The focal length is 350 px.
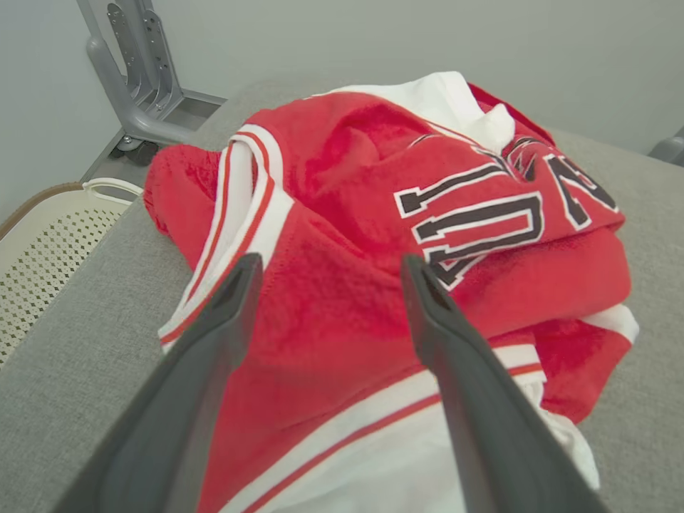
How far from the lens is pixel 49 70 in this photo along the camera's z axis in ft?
1.46

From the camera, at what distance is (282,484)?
133mm

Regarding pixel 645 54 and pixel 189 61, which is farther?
pixel 189 61

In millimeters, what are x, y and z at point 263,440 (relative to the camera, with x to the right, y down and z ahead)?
(-30, 72, 134)

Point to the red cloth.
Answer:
(327, 313)

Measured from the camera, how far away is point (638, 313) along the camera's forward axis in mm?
212

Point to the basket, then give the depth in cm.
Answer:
(14, 284), 44.6 cm

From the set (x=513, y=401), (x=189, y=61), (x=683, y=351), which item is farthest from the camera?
(x=189, y=61)

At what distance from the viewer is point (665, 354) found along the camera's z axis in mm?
200

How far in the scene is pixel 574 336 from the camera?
171 millimetres

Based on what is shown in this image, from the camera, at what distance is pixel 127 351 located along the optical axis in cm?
17.7

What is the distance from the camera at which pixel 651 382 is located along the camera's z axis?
7.49 inches

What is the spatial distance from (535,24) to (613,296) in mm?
526

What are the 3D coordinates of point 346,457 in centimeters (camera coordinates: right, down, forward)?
(0.2, 7.8, 13.6)

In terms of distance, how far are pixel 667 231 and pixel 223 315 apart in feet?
1.04

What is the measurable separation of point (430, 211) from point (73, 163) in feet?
2.07

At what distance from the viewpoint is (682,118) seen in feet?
1.87

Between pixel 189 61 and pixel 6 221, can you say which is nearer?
pixel 6 221

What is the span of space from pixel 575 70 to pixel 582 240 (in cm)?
54.9
